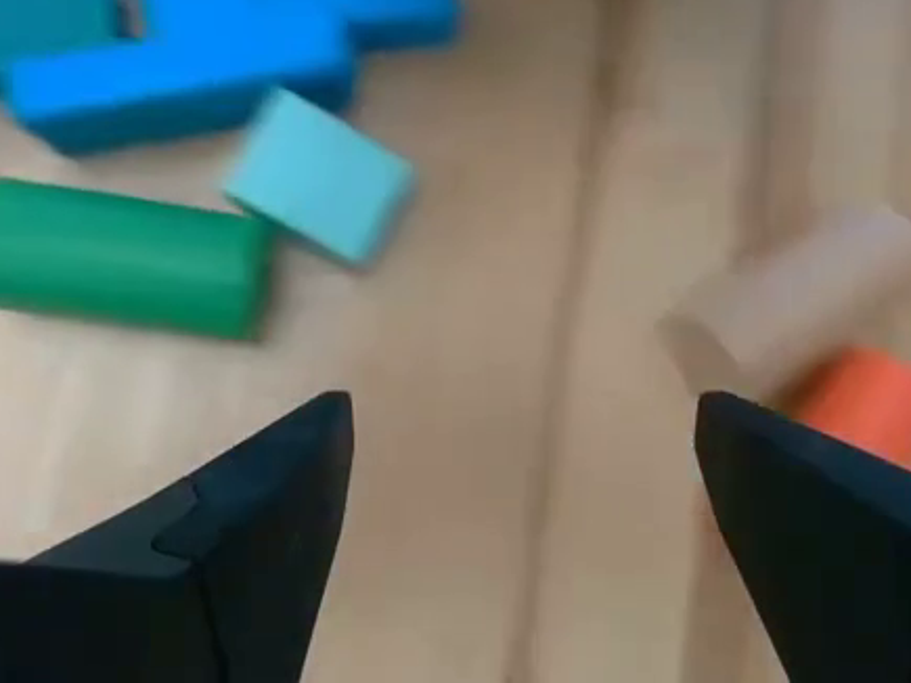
**Question:** Does the end effector have to travel left to line up with the green cylinder at x=109, y=256? Format: JSON
**Answer:** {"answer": true}

**Question:** Required end-effector translation to the light blue cube at x=315, y=177, in millimeters? Format: JSON Count right and down and forward as positive.
**Answer:** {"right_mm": -44, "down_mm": -31, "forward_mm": 65}

**Question:** How should the TCP move vertically in its camera image, up or down, to point straight at the green cylinder at x=109, y=256? Format: JSON
**Answer:** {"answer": "up"}

**Question:** What is the depth value of the green cylinder at x=109, y=256, in millimeters? Format: JSON
**Answer:** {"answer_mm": 143}

